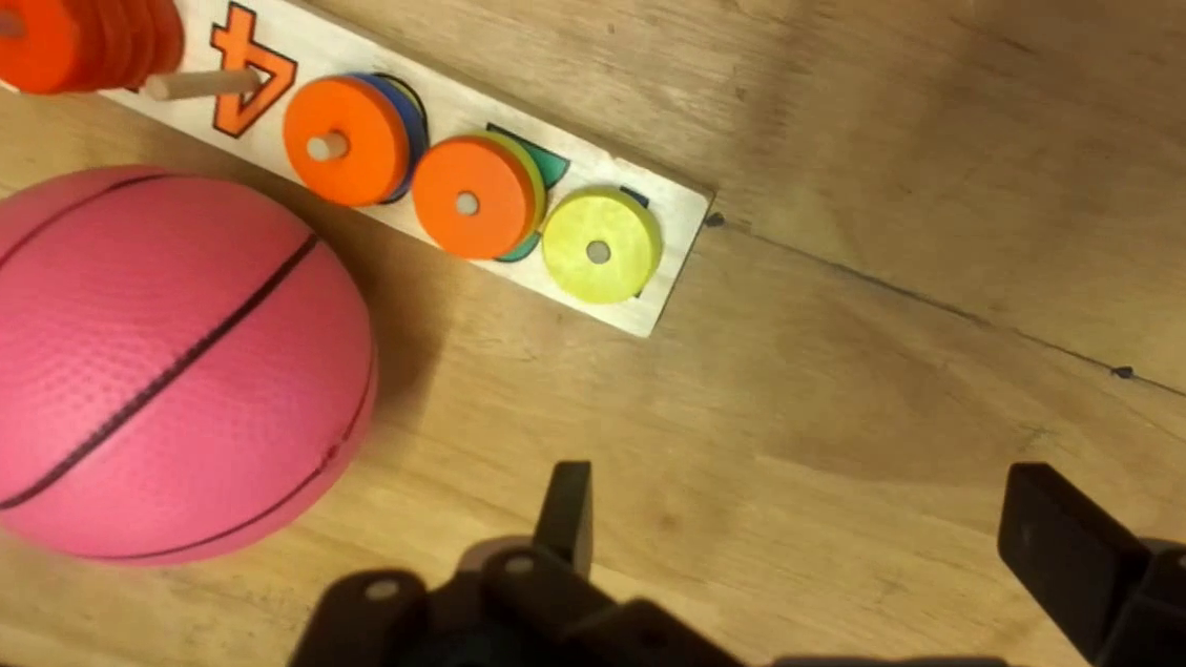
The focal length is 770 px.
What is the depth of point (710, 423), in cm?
28.8
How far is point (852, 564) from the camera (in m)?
0.306
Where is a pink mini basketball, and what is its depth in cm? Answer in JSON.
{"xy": [177, 350], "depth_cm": 19.1}
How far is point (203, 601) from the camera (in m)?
0.367
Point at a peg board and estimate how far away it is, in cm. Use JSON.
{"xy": [279, 38], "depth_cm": 23.8}
